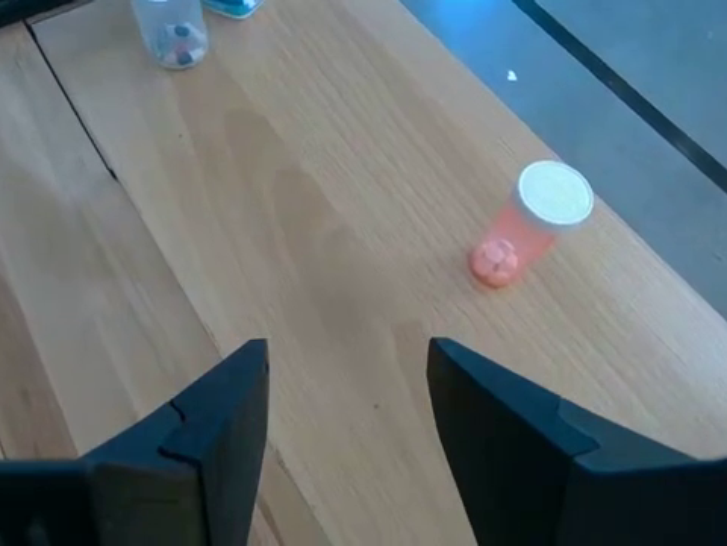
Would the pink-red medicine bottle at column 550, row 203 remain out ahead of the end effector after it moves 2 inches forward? Yes
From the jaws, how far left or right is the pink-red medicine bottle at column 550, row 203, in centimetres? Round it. About 7 centimetres to the right, I think.
